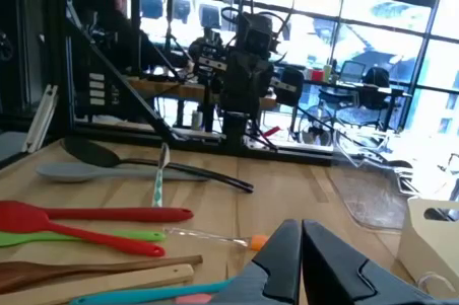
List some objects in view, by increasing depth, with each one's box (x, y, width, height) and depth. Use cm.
gray spoon: [37, 163, 170, 19]; 50.6 cm
black spoon: [62, 137, 192, 57]; 58.9 cm
black office chair: [336, 67, 54, 61]; 433.3 cm

